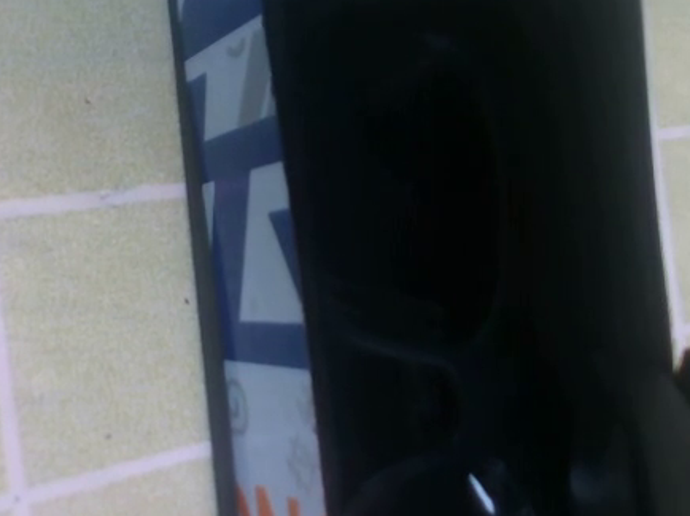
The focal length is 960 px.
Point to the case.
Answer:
[247, 261]

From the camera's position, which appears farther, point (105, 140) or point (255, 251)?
point (105, 140)

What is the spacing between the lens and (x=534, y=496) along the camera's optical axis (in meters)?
0.15

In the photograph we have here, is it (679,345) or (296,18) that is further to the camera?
(679,345)

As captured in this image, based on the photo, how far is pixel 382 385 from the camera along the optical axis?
14.6 cm

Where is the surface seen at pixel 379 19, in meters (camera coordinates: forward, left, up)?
(0.152, -0.005, 0.037)

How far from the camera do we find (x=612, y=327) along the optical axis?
0.15 metres

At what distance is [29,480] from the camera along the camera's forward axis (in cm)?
16.0

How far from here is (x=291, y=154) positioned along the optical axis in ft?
0.45

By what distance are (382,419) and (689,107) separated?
0.14 m

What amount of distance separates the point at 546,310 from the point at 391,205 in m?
0.03

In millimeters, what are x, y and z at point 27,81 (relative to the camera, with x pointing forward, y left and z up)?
(162, 54, 30)

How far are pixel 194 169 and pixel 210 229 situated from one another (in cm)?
1.3

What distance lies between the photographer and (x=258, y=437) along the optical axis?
0.501ft

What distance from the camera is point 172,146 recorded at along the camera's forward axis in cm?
17.4

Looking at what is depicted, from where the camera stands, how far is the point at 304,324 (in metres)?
0.13

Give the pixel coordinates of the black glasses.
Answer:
[420, 216]

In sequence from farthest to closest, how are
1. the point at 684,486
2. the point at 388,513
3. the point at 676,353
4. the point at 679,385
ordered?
the point at 676,353 → the point at 388,513 → the point at 679,385 → the point at 684,486
